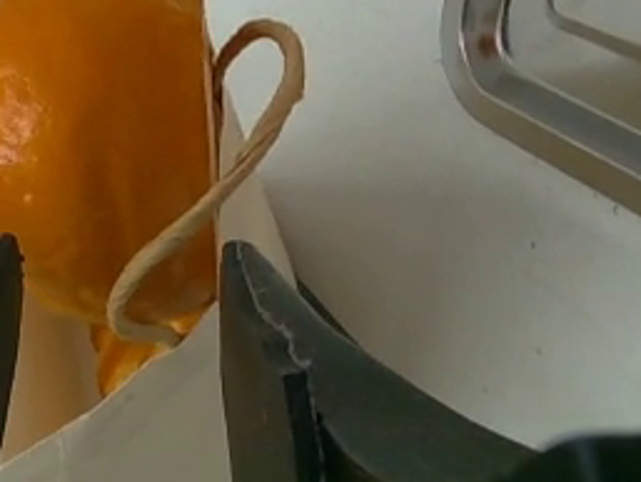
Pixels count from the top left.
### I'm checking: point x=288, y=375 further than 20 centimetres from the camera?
Nope.

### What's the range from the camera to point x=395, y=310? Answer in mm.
460 millimetres.

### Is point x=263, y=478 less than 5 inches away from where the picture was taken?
Yep.

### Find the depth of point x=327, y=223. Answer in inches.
19.7 inches.

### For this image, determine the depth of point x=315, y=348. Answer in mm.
102 millimetres.

